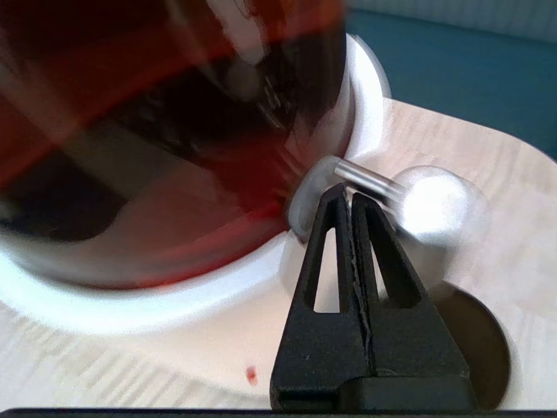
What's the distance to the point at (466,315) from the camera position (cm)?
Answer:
19.9
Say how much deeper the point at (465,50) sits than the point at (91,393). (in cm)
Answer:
59.0
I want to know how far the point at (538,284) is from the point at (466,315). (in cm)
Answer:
19.5
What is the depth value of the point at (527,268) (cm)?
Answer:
34.5
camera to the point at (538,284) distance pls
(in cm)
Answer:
33.4
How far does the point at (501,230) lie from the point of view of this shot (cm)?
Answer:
37.4
